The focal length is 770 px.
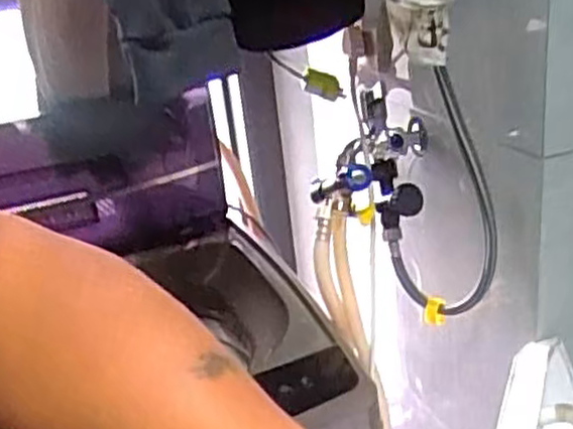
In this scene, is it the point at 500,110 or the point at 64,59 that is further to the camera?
the point at 64,59

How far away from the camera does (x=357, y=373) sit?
745 millimetres

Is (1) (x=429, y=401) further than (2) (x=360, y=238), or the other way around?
(1) (x=429, y=401)

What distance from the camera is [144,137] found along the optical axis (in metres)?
1.22

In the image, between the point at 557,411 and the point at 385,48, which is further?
the point at 385,48

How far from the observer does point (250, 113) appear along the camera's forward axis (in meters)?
1.41

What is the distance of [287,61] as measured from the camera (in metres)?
1.00

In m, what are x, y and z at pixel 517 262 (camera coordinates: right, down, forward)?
(0.234, 0.048, 0.759)

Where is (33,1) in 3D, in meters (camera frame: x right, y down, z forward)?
(-0.252, -0.213, 0.820)

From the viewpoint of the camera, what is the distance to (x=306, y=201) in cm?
144.0

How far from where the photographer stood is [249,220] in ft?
3.67

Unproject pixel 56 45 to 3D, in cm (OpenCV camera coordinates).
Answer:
(-23.8, -17.6, 85.0)

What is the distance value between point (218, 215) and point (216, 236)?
0.204 ft

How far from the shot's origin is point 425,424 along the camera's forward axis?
98.7cm

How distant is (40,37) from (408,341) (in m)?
0.58

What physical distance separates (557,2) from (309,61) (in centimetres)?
44.9

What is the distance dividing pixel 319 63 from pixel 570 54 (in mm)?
414

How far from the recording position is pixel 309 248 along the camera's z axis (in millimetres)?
1550

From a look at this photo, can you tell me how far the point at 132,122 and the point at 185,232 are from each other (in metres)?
0.23

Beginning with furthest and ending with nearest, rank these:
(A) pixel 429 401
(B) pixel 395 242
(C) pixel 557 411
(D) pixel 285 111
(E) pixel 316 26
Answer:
(D) pixel 285 111 → (A) pixel 429 401 → (B) pixel 395 242 → (C) pixel 557 411 → (E) pixel 316 26

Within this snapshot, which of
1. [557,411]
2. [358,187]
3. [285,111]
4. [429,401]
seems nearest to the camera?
[557,411]

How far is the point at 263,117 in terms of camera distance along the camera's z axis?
1.38 m

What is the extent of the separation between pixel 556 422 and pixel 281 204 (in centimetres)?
93.8
